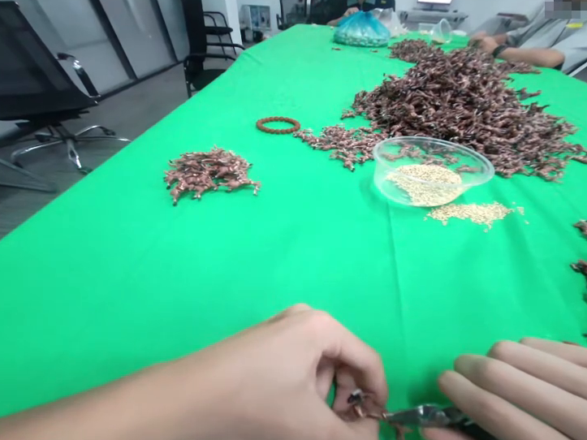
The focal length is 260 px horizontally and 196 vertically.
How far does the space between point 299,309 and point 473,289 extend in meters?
0.17

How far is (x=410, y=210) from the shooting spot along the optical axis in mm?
318

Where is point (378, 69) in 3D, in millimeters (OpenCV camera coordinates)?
(291, -682, 887)

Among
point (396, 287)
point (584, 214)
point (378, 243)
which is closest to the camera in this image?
point (396, 287)

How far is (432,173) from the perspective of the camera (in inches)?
13.62

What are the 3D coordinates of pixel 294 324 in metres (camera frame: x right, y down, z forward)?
(0.001, 0.080, 0.145)

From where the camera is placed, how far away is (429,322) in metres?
0.20

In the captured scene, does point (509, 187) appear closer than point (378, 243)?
No

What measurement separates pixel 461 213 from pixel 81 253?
42.4cm

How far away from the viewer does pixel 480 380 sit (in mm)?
120

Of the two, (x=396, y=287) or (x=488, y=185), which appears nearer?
(x=396, y=287)

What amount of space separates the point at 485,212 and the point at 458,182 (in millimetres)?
62

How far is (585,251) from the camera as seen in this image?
271 mm

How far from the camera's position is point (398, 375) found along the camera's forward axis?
17.5 cm

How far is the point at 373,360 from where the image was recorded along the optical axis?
0.480 ft

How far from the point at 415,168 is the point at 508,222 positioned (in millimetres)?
148

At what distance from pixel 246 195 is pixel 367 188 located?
0.16 m

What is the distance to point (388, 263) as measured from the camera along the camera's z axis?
0.25 m

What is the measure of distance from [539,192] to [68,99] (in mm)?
2390

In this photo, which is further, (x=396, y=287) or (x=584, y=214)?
(x=584, y=214)

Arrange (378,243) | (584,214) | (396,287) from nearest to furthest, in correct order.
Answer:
(396,287)
(378,243)
(584,214)

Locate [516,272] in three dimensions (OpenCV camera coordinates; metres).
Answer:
(0.223, 0.070, 0.243)

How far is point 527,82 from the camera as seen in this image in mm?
802
